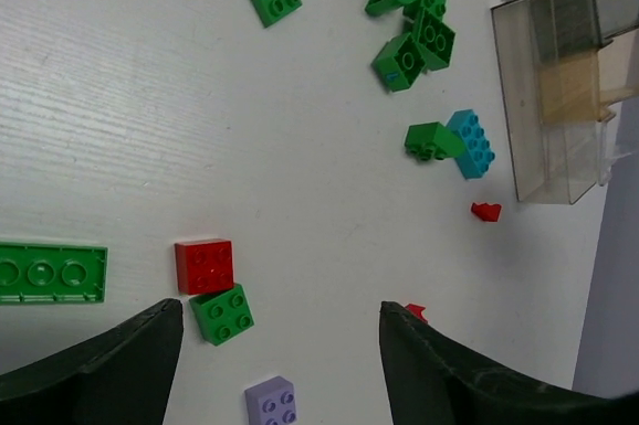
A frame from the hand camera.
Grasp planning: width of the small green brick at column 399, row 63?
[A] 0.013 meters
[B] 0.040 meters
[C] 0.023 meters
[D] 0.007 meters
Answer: B
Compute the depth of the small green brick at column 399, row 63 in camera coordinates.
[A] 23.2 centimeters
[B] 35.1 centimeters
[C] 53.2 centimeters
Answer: B
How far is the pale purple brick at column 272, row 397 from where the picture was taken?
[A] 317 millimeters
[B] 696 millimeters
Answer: A
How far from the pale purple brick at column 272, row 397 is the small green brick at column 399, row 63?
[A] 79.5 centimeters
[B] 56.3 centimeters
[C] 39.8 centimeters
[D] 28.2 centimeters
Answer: D
